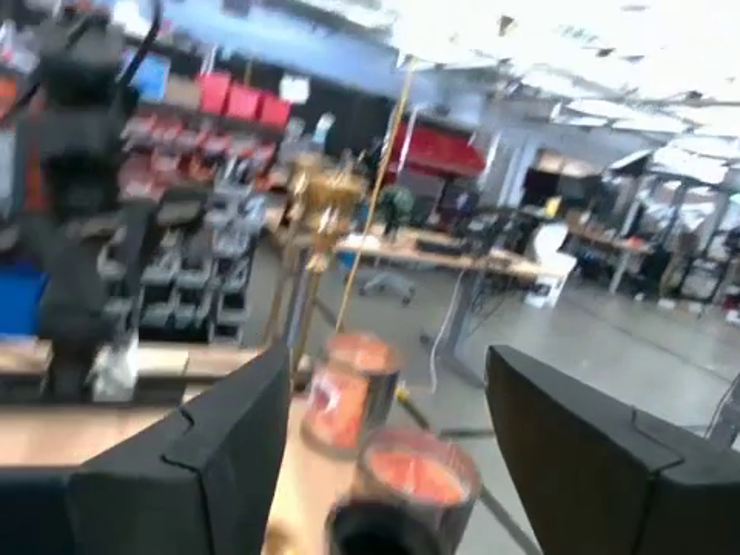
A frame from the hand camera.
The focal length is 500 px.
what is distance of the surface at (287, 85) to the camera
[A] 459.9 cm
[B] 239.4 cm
[A]
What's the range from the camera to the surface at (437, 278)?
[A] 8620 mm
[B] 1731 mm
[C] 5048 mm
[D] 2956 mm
[C]
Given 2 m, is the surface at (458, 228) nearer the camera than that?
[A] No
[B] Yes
[A]
